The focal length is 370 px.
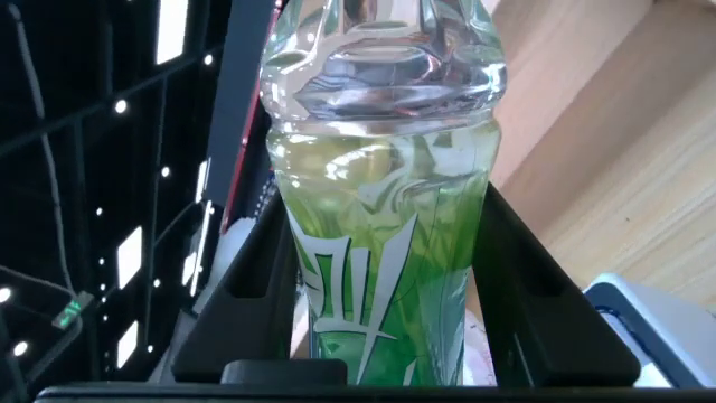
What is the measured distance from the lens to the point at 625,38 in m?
0.41

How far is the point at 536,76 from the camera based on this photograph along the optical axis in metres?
0.45

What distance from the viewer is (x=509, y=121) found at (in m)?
0.49

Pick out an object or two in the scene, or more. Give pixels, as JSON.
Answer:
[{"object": "bottle", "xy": [380, 224]}]

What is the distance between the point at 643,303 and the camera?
19.1 cm

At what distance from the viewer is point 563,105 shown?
0.46 m
